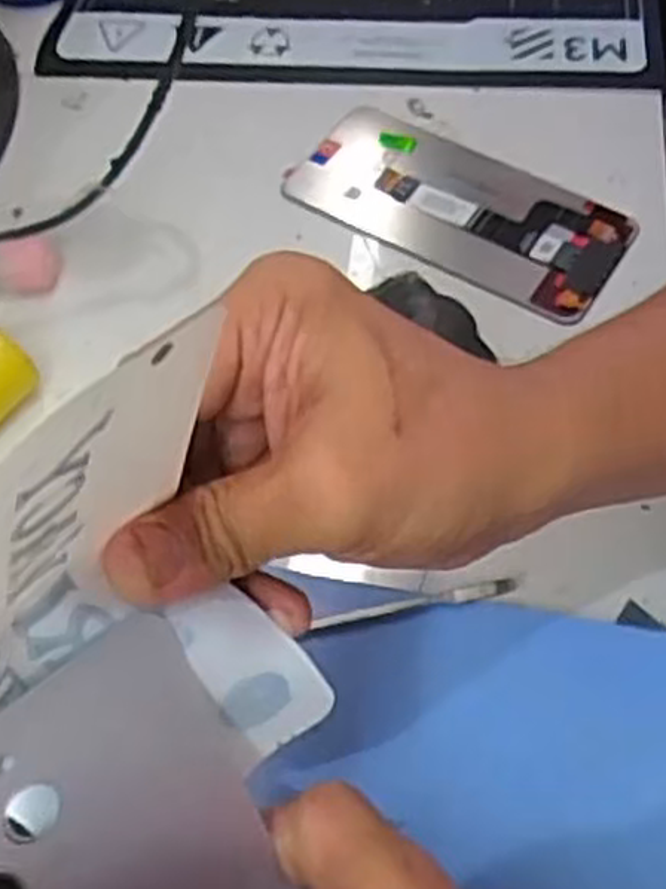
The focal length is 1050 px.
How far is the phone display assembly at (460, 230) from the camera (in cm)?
49.5
